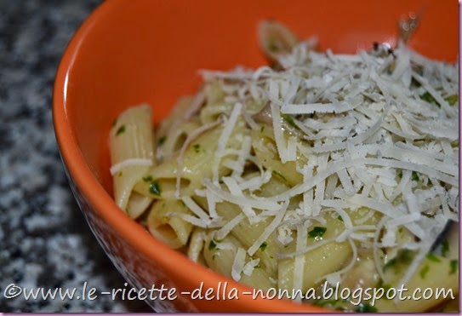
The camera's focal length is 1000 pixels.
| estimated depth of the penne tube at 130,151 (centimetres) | 36 |
